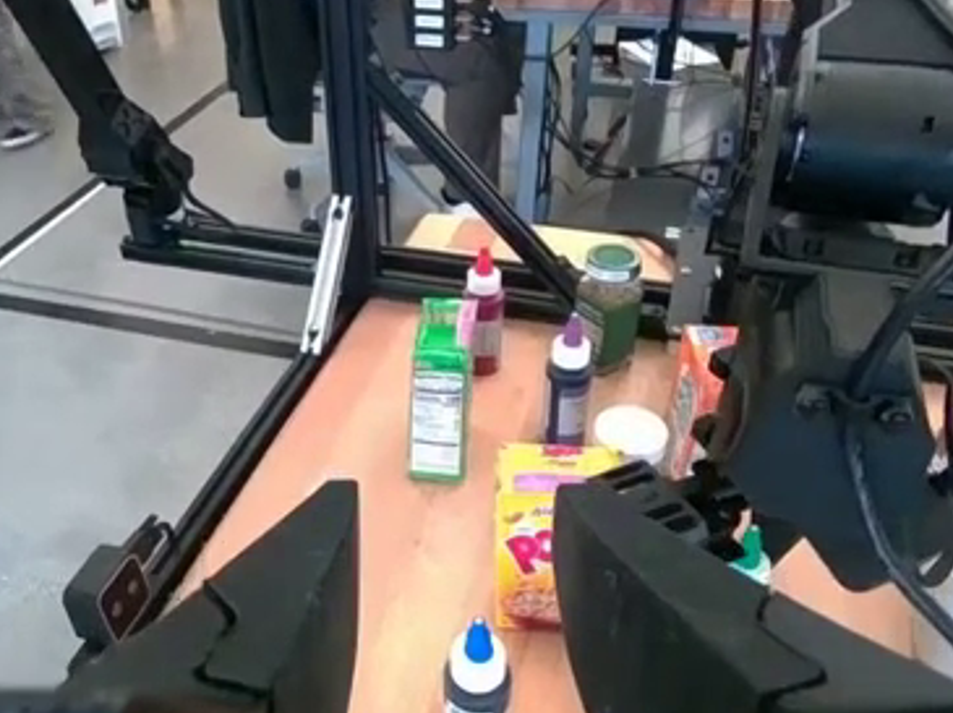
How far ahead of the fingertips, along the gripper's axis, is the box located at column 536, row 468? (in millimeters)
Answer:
333 mm
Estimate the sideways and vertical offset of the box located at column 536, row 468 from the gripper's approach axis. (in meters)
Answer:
0.074 m to the right / 0.161 m down
